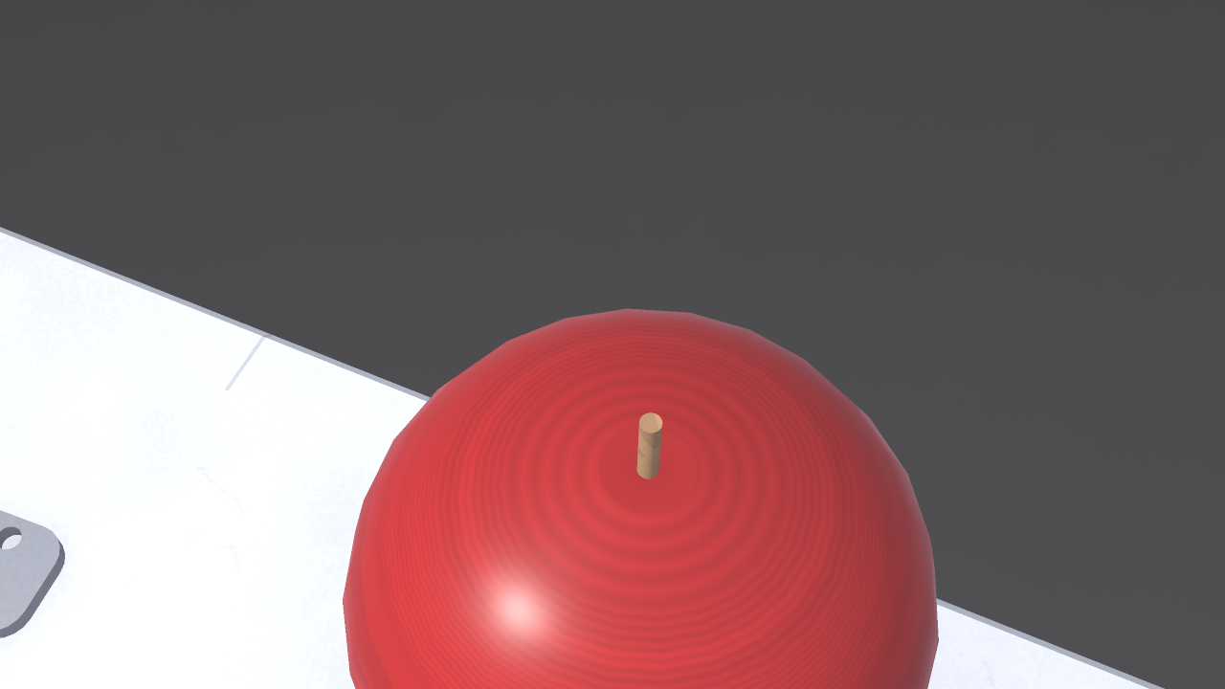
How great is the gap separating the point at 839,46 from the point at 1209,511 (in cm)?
49.5

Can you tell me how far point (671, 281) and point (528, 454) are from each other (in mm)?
967

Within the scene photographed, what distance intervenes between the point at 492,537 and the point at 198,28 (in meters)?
1.20

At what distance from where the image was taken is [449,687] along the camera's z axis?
166 millimetres

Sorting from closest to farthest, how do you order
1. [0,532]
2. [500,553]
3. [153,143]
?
[500,553] < [0,532] < [153,143]

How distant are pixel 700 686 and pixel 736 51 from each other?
115.1 centimetres

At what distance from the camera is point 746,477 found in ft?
0.55

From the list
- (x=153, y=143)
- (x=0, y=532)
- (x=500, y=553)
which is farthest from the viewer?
(x=153, y=143)

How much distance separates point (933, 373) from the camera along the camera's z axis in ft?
3.58

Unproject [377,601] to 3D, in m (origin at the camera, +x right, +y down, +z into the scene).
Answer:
(-0.028, 0.030, 0.176)

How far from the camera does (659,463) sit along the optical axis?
0.552 feet

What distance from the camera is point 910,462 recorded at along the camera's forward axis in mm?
1049

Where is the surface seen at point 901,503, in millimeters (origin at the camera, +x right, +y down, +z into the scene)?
(35, 19, 180)

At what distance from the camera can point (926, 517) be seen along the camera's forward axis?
3.362 ft

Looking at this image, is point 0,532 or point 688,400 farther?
point 0,532

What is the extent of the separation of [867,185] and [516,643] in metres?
1.06

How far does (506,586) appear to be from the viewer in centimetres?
16.4

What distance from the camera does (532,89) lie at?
48.95 inches

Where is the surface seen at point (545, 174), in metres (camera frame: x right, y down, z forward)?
(-0.053, -0.136, 1.192)

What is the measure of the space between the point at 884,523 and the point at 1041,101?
1136mm

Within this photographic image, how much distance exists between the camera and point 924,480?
1.04 meters

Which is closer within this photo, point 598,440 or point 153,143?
point 598,440
